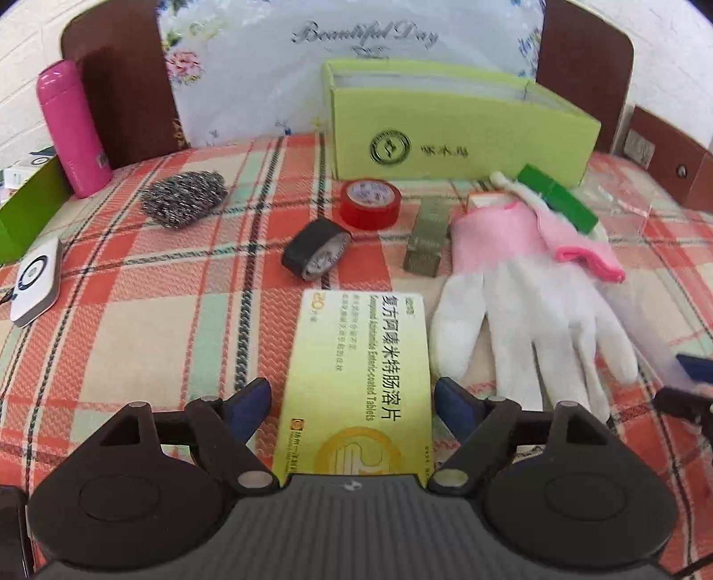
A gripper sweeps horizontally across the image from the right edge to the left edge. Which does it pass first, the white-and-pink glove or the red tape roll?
The white-and-pink glove
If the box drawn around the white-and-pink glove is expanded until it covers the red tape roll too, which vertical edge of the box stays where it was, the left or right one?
Right
